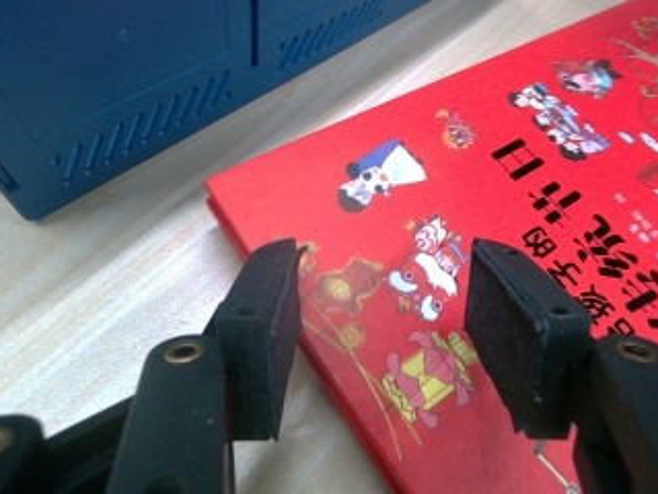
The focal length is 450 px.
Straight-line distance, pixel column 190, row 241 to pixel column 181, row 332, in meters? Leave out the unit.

0.029

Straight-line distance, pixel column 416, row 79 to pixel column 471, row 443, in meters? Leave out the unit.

0.149

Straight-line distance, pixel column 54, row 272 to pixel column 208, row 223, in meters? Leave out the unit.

0.045

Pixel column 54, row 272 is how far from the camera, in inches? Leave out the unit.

5.0

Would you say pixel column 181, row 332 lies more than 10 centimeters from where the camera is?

yes

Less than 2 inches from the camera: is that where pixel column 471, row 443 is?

no

